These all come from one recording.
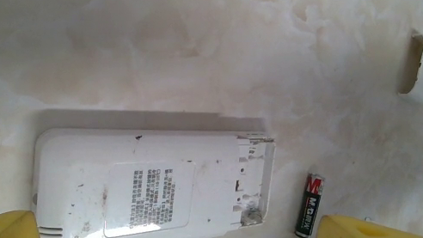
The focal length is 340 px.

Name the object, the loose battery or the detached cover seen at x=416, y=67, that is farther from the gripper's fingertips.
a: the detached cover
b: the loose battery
a
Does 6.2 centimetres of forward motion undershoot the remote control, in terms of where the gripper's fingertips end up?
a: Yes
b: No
b
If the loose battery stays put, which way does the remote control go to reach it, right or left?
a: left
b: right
b
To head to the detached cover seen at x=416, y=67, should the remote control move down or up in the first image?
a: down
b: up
b
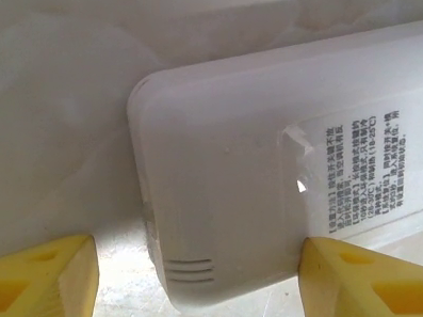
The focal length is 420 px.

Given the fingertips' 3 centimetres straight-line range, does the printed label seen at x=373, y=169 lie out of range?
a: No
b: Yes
b
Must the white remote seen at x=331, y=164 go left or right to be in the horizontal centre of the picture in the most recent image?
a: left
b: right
a
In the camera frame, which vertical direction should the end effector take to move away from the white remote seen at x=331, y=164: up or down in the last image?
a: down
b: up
a
